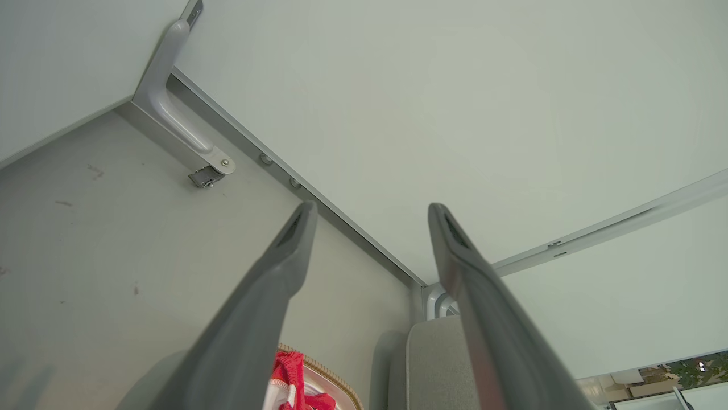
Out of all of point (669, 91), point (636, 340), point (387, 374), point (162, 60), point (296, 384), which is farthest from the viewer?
point (636, 340)

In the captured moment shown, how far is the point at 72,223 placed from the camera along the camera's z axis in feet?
1.264

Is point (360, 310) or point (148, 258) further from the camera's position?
point (360, 310)

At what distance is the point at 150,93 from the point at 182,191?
18.3cm

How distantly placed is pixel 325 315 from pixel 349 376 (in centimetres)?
14.3

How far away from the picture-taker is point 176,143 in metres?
0.568

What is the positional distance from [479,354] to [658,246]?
100.4cm

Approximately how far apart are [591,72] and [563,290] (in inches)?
27.17

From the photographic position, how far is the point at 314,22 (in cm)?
47.7

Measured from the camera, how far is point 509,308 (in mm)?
64

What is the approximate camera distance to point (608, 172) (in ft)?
1.957

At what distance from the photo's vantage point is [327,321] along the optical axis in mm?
651

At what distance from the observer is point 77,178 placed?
1.355ft

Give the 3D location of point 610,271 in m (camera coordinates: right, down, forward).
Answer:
(0.722, 0.220, 0.786)

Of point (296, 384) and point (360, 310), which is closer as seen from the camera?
point (296, 384)

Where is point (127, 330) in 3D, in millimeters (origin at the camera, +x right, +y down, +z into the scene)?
(-338, 192, 380)

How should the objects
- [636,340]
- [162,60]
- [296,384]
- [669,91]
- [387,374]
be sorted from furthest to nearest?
[636,340] → [387,374] → [669,91] → [162,60] → [296,384]

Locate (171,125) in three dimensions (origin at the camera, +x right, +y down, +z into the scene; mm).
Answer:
(-343, -126, 486)

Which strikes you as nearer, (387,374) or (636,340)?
(387,374)

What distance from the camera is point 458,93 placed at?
1.729 feet

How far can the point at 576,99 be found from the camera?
508mm

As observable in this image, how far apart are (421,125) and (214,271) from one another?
495 mm

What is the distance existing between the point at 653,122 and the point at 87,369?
3.297ft
